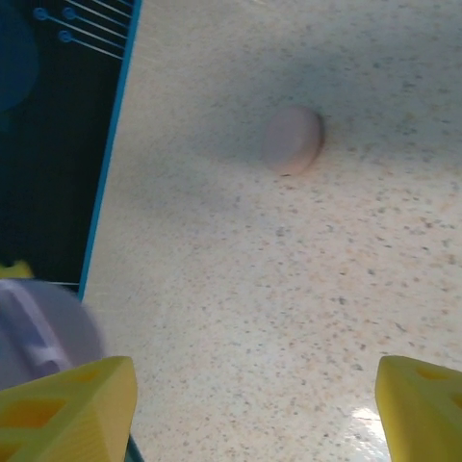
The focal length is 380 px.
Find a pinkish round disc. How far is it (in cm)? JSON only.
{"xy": [293, 140], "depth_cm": 24.9}
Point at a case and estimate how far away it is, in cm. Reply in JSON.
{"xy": [8, 333], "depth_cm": 10.1}
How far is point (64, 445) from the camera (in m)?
0.061
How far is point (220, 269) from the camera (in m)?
0.331
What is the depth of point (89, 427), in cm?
6.9
